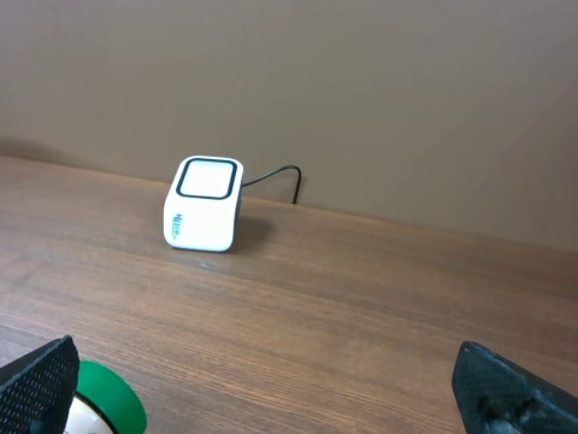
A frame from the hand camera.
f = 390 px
Question: Teleop here, how wide is the white scanner @ <201, 210> so I can set the jaws?
1: 4.7 centimetres
2: 9.2 centimetres
Answer: 2

Question: which is nearer, the white scanner @ <201, 210> or the green lid @ <105, 391>
1: the green lid
2: the white scanner
Answer: 1

